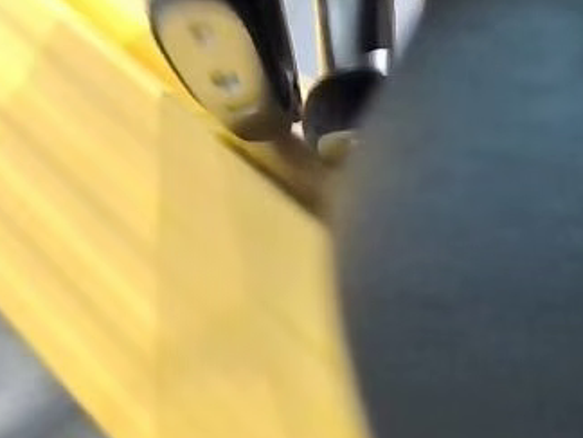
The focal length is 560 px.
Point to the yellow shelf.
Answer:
(74, 231)

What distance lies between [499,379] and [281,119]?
93mm

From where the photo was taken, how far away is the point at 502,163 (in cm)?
5.8

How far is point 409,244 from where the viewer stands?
67mm

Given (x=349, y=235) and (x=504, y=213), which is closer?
(x=504, y=213)

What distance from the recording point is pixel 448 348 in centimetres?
6.2

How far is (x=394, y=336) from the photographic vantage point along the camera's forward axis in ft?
0.227

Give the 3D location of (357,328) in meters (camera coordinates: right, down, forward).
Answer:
(0.009, 0.015, 0.077)

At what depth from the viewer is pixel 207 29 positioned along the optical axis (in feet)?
0.369

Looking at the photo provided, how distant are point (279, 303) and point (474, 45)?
0.092 meters

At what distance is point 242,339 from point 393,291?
0.274 feet

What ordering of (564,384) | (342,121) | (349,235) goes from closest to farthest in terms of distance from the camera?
(564,384) < (349,235) < (342,121)

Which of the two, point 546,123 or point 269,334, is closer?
point 546,123

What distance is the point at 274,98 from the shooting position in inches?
5.17

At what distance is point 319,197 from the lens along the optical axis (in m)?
0.139

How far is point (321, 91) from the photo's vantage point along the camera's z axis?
13.8cm

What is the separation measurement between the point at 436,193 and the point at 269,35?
65mm

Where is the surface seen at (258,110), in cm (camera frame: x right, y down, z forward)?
(-0.7, -2.6, 14.0)
